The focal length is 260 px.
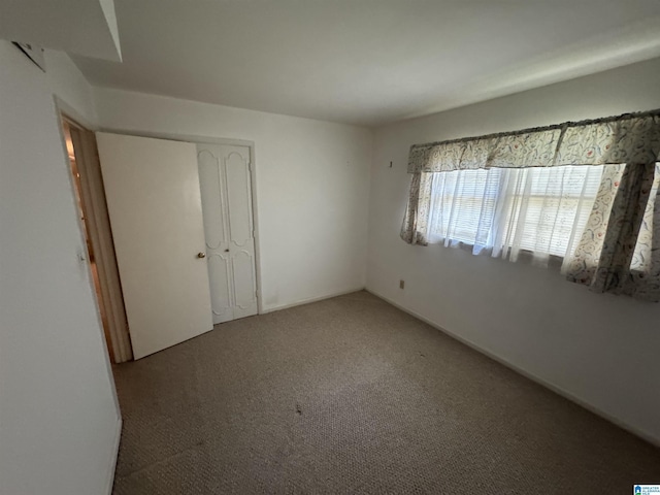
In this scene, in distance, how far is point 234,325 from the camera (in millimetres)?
2930

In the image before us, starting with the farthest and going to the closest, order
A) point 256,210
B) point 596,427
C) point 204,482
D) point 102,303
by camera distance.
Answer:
point 256,210, point 102,303, point 596,427, point 204,482

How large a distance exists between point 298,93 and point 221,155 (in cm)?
100

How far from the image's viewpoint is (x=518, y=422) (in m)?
1.78

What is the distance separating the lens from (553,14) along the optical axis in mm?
1161

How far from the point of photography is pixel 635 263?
1606 millimetres

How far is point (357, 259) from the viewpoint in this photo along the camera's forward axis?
3.84m

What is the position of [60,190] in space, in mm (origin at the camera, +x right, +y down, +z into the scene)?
(-1228, -261, 1198)

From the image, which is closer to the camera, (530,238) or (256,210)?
(530,238)

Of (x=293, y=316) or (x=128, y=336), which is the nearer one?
(x=128, y=336)

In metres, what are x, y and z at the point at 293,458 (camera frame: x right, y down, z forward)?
(-0.21, 1.21, 1.50)

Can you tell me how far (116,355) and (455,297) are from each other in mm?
3179

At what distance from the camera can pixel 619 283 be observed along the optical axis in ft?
5.41

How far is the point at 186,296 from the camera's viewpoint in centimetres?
255

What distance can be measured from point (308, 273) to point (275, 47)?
2473 mm

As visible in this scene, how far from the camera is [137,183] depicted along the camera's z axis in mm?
2143

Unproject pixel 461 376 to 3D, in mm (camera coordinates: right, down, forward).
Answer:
(1094, 1077, 2189)

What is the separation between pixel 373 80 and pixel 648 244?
1.99 m

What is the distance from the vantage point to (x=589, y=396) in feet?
6.20

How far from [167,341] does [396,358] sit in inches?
84.6

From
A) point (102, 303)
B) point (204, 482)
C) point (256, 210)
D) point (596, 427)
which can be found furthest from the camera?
point (256, 210)

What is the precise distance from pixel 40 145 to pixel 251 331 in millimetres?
2211

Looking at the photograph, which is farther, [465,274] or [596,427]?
[465,274]
